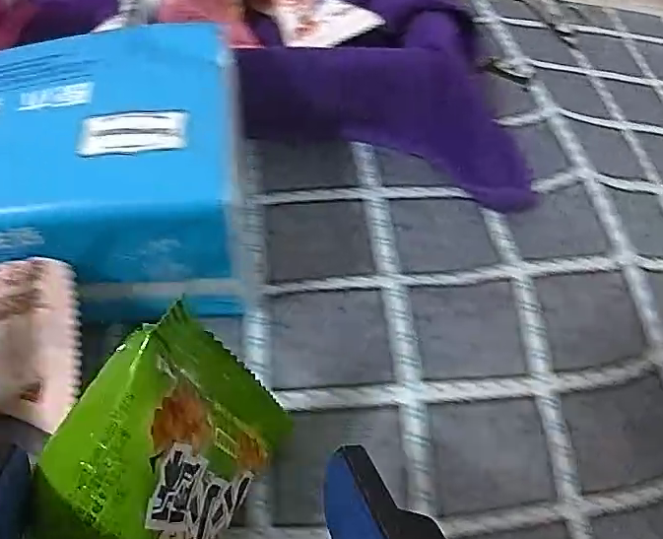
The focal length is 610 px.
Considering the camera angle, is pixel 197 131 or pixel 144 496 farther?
pixel 197 131

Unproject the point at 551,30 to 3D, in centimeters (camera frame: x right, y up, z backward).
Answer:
(12.2, 12.4, -29.1)

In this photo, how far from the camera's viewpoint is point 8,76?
16.0 centimetres

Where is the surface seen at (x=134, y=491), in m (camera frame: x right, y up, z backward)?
(-0.033, -0.039, -0.097)

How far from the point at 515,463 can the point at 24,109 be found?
0.168 metres

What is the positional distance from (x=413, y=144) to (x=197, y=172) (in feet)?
0.357

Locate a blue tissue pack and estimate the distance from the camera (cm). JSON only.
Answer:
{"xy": [22, 163], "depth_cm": 13.9}

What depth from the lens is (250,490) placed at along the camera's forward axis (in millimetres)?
147

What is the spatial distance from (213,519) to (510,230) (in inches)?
5.54

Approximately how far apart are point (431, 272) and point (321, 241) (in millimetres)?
37

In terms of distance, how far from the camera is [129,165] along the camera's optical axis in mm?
140

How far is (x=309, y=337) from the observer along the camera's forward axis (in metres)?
0.177

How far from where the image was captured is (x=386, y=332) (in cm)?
18.0

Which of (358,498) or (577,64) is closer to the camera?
(358,498)

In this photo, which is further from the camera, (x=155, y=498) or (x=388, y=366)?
(x=388, y=366)

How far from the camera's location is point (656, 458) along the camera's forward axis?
0.505 ft

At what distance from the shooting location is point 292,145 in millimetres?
230

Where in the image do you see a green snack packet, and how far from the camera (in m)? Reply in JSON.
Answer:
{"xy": [158, 499], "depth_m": 0.101}

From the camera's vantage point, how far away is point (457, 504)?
5.83 inches
